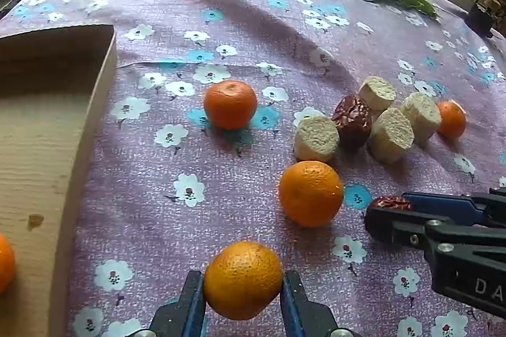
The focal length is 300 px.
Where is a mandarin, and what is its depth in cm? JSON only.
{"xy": [244, 279], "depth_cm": 10.5}
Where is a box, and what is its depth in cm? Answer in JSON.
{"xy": [81, 144], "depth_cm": 14.2}
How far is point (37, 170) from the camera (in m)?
0.160
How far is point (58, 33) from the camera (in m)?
0.174
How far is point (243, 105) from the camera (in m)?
0.179
